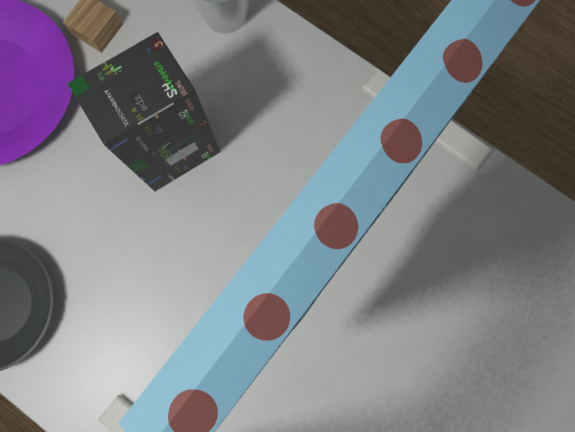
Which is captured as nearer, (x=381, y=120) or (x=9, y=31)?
(x=381, y=120)

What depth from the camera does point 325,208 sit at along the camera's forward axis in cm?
15.3

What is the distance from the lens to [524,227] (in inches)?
22.92

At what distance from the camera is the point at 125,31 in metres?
0.625

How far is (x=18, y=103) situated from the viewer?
604 mm

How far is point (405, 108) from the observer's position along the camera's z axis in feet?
0.519

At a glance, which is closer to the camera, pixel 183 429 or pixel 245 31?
pixel 183 429

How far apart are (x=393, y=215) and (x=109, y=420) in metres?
0.370

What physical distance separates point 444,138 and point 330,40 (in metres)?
0.178

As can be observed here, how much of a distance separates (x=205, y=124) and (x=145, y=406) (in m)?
0.388

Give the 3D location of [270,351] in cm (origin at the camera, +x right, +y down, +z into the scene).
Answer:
(-0.5, 3.8, 14.8)

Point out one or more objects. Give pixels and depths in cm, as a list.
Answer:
- box (147, 112): 42.8 cm

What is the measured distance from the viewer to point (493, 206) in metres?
0.586

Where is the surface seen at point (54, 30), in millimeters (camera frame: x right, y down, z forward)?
(-269, -214, 602)

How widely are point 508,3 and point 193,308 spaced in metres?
0.467

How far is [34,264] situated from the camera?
55.5 cm

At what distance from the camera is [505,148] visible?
134.6 cm

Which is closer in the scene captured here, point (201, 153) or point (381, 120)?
point (381, 120)
